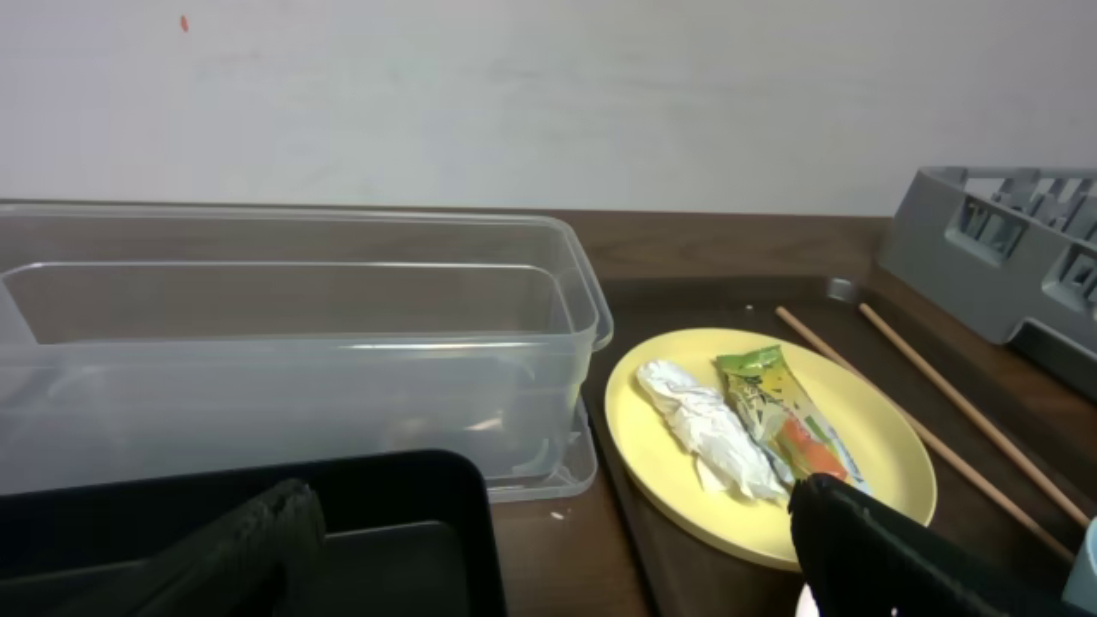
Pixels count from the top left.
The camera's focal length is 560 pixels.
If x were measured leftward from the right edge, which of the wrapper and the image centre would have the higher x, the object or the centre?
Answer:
the centre
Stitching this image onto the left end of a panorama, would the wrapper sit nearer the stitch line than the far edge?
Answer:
yes
